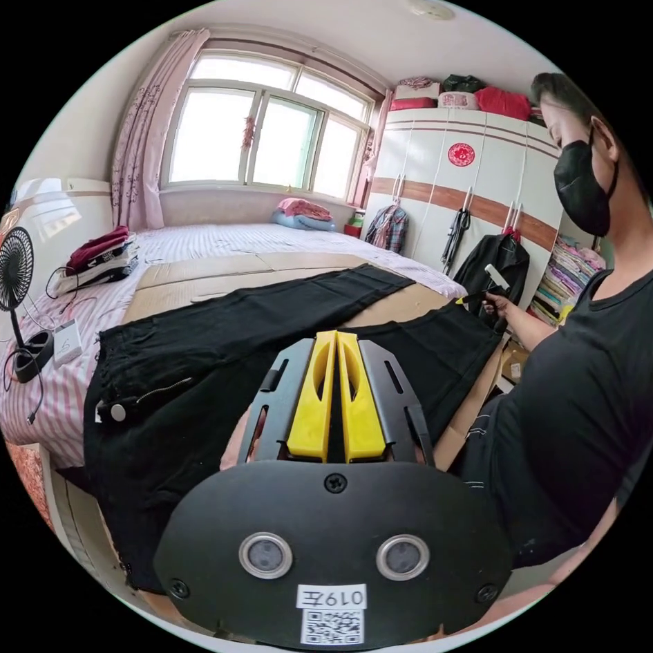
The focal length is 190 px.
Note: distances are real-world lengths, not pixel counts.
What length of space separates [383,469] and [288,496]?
0.095 ft

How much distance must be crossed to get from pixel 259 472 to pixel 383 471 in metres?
0.04

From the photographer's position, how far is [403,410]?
7.2 centimetres

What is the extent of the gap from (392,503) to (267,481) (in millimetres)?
36

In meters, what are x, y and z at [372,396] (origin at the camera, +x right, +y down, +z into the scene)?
(0.020, 0.031, 0.080)

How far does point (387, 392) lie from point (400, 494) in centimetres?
4.5

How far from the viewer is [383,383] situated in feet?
0.28

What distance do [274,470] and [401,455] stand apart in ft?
0.14

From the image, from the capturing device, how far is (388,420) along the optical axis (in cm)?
6.9

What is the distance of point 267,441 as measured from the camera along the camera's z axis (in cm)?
6.1

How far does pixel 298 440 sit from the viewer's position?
63 millimetres

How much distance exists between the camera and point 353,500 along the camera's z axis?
4.0 cm

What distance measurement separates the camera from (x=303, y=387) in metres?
0.08

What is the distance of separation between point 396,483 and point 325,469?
2.1cm

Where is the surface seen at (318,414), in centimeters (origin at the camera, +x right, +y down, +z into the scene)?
(-0.3, 3.5, 7.2)

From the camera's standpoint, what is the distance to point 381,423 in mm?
68

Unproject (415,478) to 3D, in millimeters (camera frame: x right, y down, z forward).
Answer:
(26, 45, 43)
